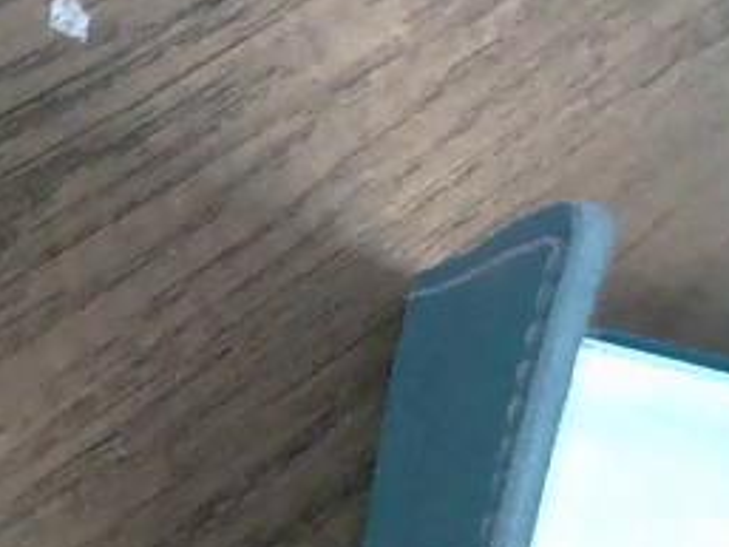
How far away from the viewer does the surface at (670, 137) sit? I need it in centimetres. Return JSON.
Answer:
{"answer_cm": 18.1}
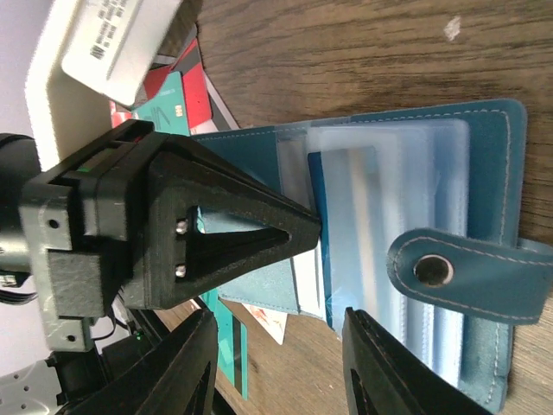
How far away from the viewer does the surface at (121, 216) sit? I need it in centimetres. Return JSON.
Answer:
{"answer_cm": 10.3}
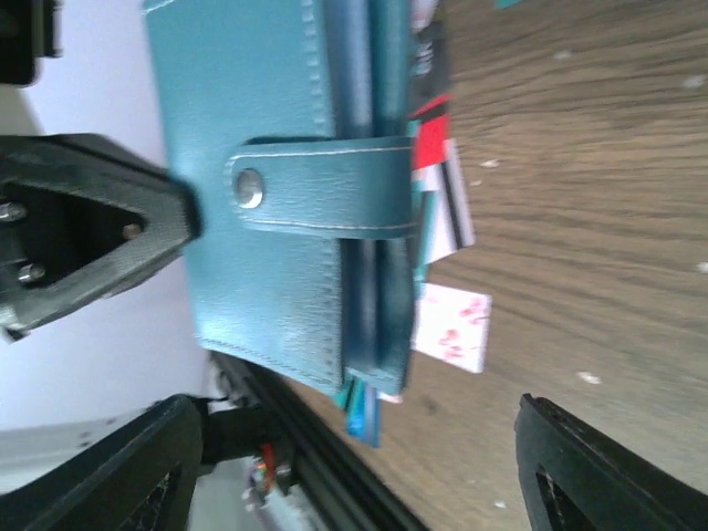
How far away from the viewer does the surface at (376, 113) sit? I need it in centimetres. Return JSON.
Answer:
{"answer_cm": 10.1}
